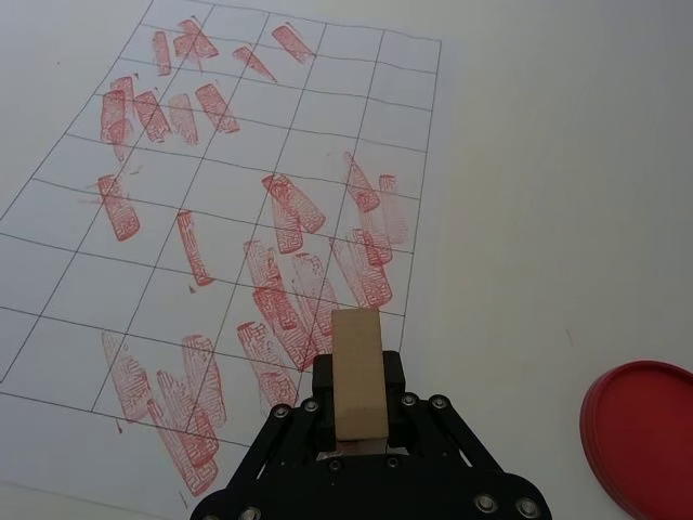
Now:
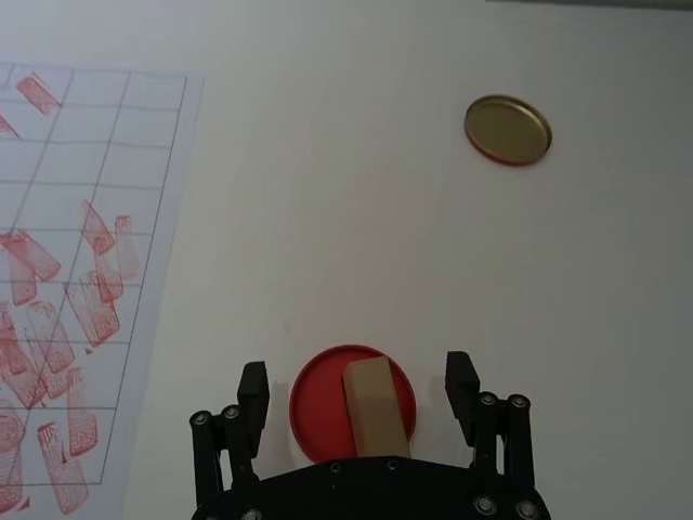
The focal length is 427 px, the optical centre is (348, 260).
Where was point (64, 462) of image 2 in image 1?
hidden
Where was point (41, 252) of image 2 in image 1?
[304, 202]
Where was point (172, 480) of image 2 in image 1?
hidden
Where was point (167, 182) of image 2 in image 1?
[430, 145]
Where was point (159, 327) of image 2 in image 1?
[432, 302]
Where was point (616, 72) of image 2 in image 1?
out of view
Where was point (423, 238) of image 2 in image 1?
out of view
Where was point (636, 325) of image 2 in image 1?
out of view
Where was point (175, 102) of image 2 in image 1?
[432, 64]
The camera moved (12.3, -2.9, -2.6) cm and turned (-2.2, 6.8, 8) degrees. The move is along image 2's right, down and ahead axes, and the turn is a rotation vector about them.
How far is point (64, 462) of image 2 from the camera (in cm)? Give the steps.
In image 1: hidden, so can't triangulate
Estimated depth: about 20.4 cm
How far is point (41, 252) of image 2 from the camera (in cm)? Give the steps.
In image 1: (304, 202)
Lens distortion: small
With the camera's turn undone = (304, 202) rotated by (2.2, -6.8, -8) degrees = (243, 194)
Shift in x = 243 - 41 = 202 px
Pixels from centre = 243 - 348 = -105 px
Depth = (focal length * move right - pixels from centre * move ahead) / shift = (427 * 12.3 - (-105) * (-2.6)) / 202 = (5252.1 - 273) / 202 = 4979.1 / 202 = 24.6 cm
